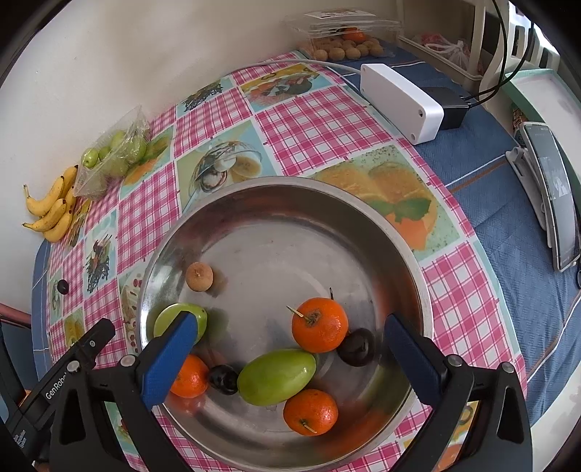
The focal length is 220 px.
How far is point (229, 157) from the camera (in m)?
0.235
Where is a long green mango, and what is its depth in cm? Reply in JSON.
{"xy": [277, 376], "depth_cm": 12.5}
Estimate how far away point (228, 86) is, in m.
0.303
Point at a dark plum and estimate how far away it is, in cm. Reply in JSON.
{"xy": [357, 346], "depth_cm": 13.1}
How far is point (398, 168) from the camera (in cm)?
18.3
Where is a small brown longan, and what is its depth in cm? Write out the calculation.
Location: (199, 277)
Opposite edges: (199, 261), (199, 292)
Apparent size = 292 - 261 = 31 px
True size ≈ 2.6 cm
Depth = focal length * true size / apparent size = 220 * 2.6 / 31 = 18.5 cm
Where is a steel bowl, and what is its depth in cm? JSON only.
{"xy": [254, 203], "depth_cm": 18.3}
